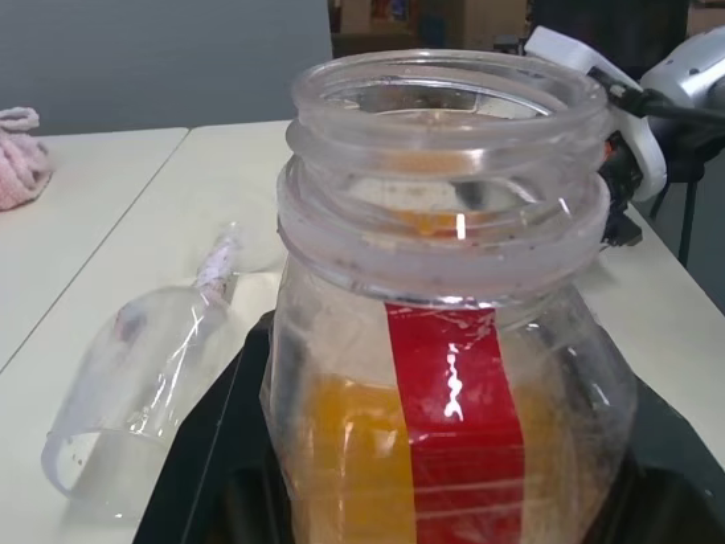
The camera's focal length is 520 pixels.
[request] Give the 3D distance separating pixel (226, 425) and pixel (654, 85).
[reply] Approximately 300mm.
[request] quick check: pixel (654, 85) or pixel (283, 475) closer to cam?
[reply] Pixel (283, 475) is in front.
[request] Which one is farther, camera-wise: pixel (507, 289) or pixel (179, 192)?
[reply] It's pixel (179, 192).
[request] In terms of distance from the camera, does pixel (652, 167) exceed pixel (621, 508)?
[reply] Yep
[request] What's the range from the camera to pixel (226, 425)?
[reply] Around 65mm.
